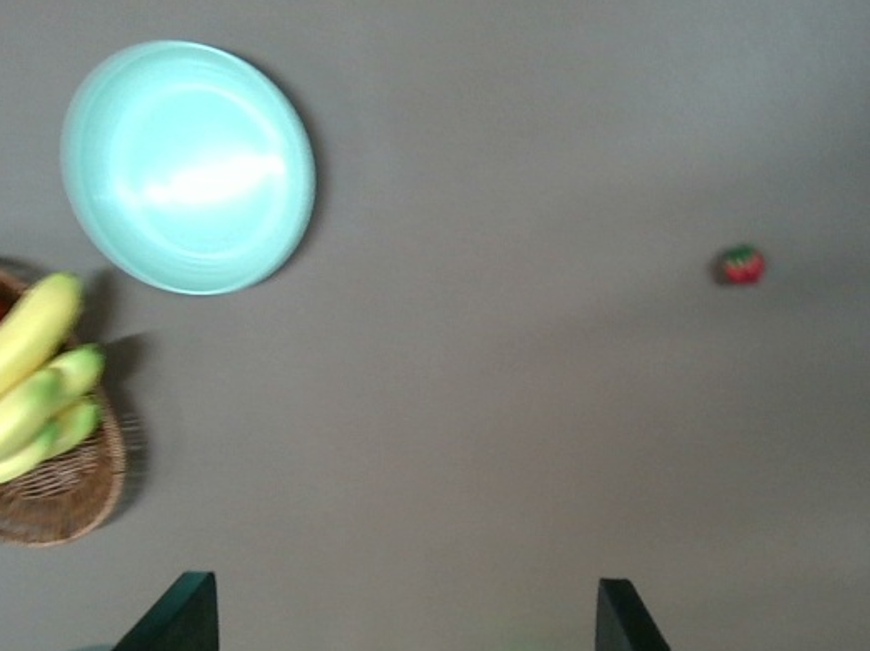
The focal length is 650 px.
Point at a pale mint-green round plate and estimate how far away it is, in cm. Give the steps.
Location: (185, 150)
Edge pixels: (188, 42), (188, 292)
Size in the image = 292 - 42 = 250 px
Actual size ≈ 19.7 cm
Depth = focal length * actual size / size in the image = 650 * 19.7 / 250 = 51.2 cm
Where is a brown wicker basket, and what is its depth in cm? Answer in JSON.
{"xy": [52, 505], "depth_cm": 63.0}
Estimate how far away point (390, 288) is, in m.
0.57
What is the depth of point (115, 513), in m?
0.65
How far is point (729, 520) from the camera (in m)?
0.63
